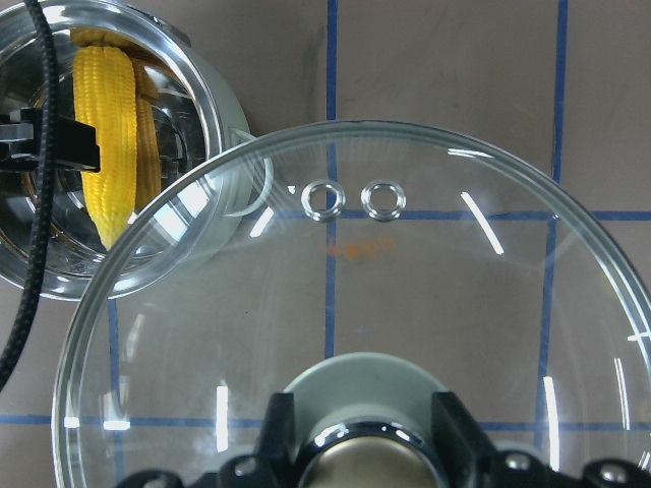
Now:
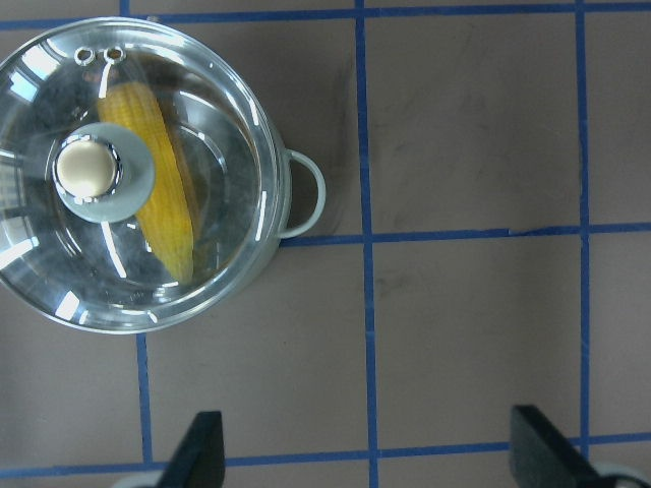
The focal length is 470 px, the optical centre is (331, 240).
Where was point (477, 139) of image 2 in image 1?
[447, 118]
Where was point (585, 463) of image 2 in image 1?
on the gripper
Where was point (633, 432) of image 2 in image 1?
[588, 418]
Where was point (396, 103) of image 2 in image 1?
[366, 77]
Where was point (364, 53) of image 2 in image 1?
[335, 24]
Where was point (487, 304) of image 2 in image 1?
[449, 285]
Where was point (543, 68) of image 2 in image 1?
[521, 45]
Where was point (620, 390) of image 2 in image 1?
[579, 377]
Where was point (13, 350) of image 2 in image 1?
out of view
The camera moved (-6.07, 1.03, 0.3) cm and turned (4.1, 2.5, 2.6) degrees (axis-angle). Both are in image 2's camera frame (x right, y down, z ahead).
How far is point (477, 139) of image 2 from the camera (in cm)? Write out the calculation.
Match in image 1: (447, 118)
Lens distortion: small
With the camera's turn undone = (447, 118) rotated by (-4.1, -2.5, -2.6) degrees = (419, 150)
Disparity in x = 419 - 477 = -58 px
Pixels from centre = 419 - 331 = 88 px
Depth = (focal length * move right - pixels from centre * move ahead) / disparity = (470 * (-6.07) - 88 * 0.3) / (-58) = (-2852.9 - 26.4) / (-58) = -2879.3 / (-58) = 49.6 cm
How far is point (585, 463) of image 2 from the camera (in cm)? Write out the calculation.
Match in image 1: it moves with the camera, so can't triangulate
Estimated depth ~ 11.2 cm
